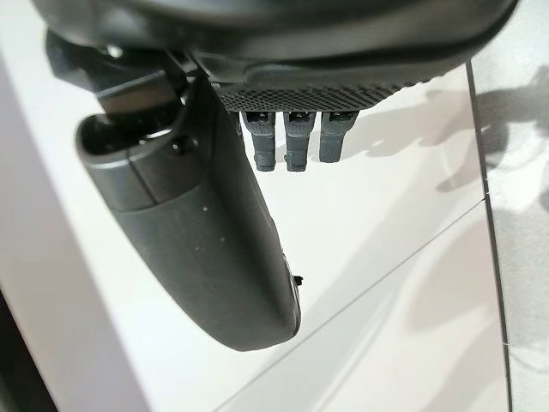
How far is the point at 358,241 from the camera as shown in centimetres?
32.2

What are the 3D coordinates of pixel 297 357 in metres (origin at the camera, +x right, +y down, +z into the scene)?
(0.026, 0.141, 0.254)

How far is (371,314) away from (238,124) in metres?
0.30

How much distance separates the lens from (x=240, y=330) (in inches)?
3.11

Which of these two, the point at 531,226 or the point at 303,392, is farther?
the point at 531,226

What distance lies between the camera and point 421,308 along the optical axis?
40.5cm

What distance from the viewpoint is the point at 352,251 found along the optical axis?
314 mm

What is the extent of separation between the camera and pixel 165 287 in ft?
0.22

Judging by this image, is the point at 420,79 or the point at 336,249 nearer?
the point at 420,79

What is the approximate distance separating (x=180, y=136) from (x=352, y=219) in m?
0.29

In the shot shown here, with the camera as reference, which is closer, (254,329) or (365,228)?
(254,329)

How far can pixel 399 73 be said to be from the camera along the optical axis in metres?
0.06

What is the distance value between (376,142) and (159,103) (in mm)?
357

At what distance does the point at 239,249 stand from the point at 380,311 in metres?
0.34

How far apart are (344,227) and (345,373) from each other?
0.545ft

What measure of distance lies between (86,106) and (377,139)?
330 mm

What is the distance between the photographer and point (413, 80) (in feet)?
0.21

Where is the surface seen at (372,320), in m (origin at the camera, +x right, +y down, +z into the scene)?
(0.130, 0.137, 0.330)

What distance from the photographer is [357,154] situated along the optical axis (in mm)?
330

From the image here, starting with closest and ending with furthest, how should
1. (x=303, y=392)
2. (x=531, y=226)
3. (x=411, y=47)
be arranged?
(x=411, y=47), (x=303, y=392), (x=531, y=226)

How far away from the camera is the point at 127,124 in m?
0.05

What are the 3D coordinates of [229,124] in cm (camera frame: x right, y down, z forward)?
(-1.0, -2.1, 6.0)

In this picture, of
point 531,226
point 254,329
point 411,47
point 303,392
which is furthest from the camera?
point 531,226
